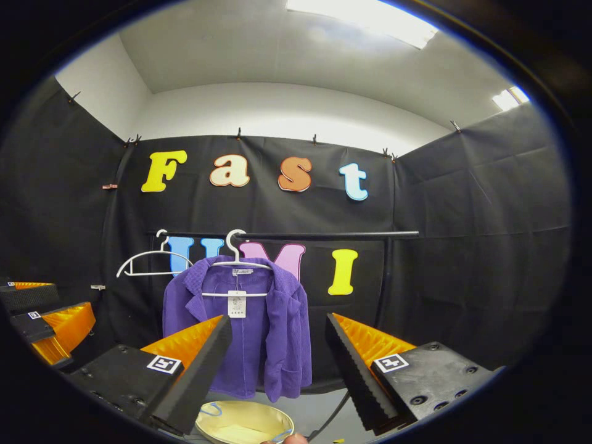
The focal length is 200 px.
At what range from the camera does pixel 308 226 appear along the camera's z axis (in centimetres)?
107.5

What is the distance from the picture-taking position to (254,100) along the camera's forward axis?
140.6cm

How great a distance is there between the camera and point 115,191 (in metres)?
0.814

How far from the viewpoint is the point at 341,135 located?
1.364 meters

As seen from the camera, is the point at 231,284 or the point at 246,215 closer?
the point at 231,284

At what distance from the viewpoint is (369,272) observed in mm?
1085

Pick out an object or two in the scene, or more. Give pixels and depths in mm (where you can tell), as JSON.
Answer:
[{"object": "empty white hanger", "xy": [150, 265]}, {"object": "black rail", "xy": [338, 235], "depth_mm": 379}, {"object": "purple ribbed jacket", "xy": [245, 333], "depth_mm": 455}, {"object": "pale yellow laundry hamper", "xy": [242, 422]}, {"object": "dark cable", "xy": [328, 416]}]

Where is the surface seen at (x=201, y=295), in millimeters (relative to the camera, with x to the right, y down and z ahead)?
(-221, 197, 398)

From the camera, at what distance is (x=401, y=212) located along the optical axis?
3.817 feet

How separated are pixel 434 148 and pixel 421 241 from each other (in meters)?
0.697

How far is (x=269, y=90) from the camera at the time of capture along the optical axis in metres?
1.475

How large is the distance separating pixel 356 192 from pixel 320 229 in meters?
0.366

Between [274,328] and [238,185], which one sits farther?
[238,185]

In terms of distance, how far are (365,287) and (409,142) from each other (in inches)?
64.85

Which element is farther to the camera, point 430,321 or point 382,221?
point 382,221

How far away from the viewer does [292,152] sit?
1160 millimetres

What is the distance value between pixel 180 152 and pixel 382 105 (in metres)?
2.128

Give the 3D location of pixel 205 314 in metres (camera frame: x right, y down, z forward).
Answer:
(-0.209, 0.250, 0.383)
